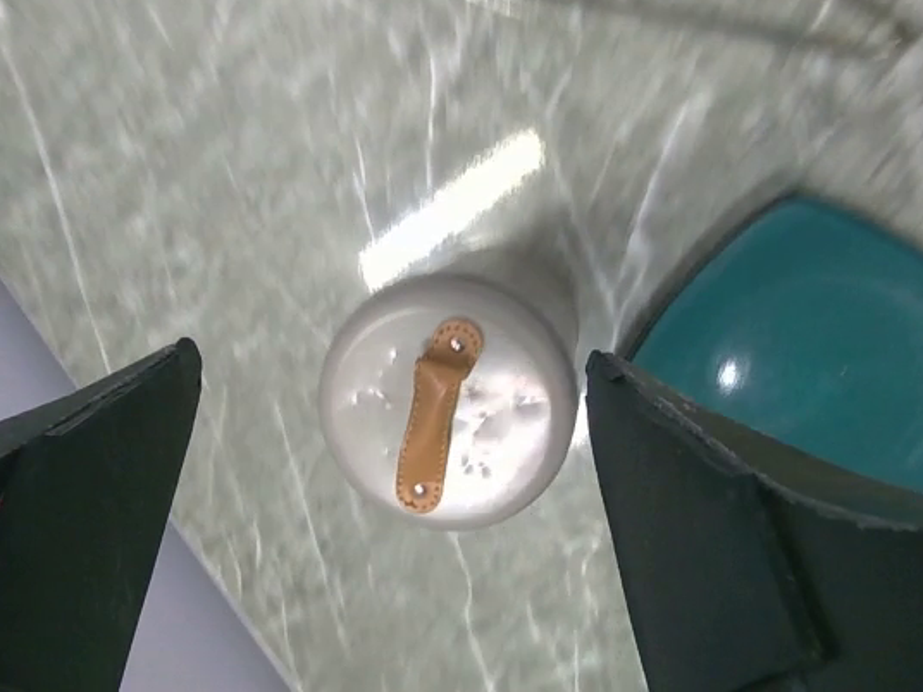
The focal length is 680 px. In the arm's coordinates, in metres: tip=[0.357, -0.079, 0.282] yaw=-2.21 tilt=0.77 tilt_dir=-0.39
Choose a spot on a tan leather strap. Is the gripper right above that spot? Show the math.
Tan leather strap: pixel (448, 360)
Where the gripper would land: (477, 284)
Gap right in the image ≈ -0.009 m
Gap up in the image ≈ -0.029 m
Image right, in the arm's axes = (cos(yaw), sin(yaw)) = (cos(-2.21), sin(-2.21)) = (-0.597, -0.803)
Image up, in the arm's axes = (-sin(yaw), cos(yaw)) = (0.803, -0.597)
Move = gap right × image right + gap up × image up = -0.009 × (-0.597, -0.803) + (-0.029) × (0.803, -0.597) = (-0.018, 0.025) m
Goal = tip + move = (0.357, -0.079) + (-0.018, 0.025) = (0.339, -0.054) m
Distance to move = √((-0.018)² + 0.025²) = 0.031 m
Lined up (within 0.02 m)? 0.031 ≥ 0.02, so no
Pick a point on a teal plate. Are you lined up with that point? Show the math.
Teal plate: pixel (820, 331)
Where the gripper would land: (477, 284)
Gap right in the image ≈ 0.169 m
Gap up in the image ≈ -0.039 m
Image right, in the arm's axes = (cos(yaw), sin(yaw)) = (cos(-2.21), sin(-2.21)) = (-0.597, -0.803)
Image up, in the arm's axes = (-sin(yaw), cos(yaw)) = (0.803, -0.597)
Move = gap right × image right + gap up × image up = 0.169 × (-0.597, -0.803) + (-0.039) × (0.803, -0.597) = (-0.132, -0.112) m
Goal = tip + move = (0.357, -0.079) + (-0.132, -0.112) = (0.225, -0.191) m
Distance to move = √((-0.132)² + (-0.112)²) = 0.173 m
Lined up (within 0.02 m)? 0.173 ≥ 0.02, so no
